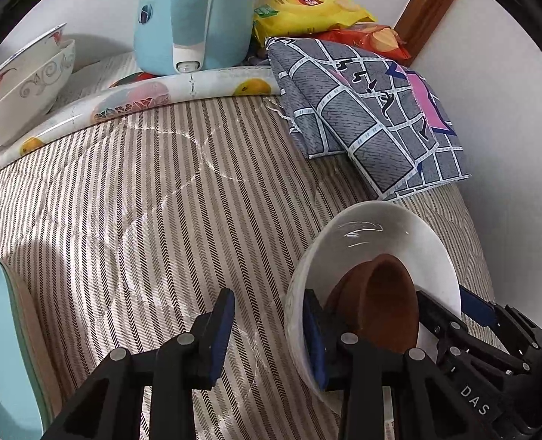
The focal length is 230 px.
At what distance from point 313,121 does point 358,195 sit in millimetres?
76

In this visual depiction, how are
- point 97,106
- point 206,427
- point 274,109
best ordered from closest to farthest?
point 206,427
point 97,106
point 274,109

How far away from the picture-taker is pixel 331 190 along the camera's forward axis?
18.9 centimetres

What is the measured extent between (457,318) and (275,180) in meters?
0.166

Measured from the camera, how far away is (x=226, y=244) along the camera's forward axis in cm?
14.9

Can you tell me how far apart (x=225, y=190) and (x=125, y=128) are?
12.1 centimetres

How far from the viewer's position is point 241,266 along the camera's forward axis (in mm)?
145

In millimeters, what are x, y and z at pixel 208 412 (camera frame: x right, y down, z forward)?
(-38, 118, 100)

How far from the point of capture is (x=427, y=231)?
122 millimetres

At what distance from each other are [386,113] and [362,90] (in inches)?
1.46

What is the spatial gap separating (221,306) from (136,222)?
9.2cm

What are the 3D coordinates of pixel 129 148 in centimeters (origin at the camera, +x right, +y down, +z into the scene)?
(-12.0, -6.3, 16.3)

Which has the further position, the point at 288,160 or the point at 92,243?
the point at 288,160

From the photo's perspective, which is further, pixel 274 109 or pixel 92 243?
pixel 274 109

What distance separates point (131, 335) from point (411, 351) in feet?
0.487

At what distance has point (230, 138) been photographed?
189mm

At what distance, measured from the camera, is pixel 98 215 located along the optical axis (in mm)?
135

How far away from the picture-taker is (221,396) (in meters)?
0.107

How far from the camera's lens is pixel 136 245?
0.439 feet

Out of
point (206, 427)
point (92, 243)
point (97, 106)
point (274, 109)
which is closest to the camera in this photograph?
point (206, 427)

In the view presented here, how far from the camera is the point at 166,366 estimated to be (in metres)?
0.056

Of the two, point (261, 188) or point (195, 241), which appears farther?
point (261, 188)

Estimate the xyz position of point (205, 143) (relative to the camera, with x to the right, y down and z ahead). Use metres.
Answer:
(-0.055, -0.065, 0.181)
